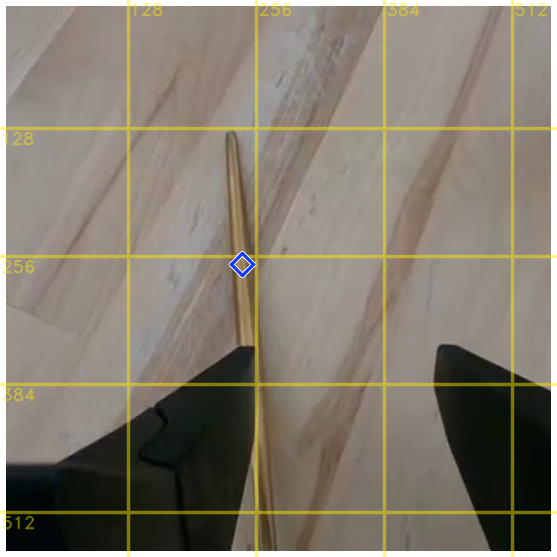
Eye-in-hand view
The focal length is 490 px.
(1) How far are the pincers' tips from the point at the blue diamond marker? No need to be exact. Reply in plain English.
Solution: Straight-line range from the fingertips to the point at the blue diamond marker: 74 mm.
